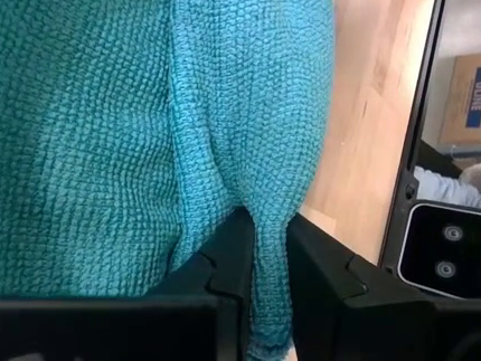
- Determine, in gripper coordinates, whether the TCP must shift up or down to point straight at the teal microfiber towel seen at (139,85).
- up
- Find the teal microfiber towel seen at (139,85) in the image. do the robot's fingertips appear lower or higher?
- lower
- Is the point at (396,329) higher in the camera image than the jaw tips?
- nope
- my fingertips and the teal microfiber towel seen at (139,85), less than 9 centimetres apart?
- yep
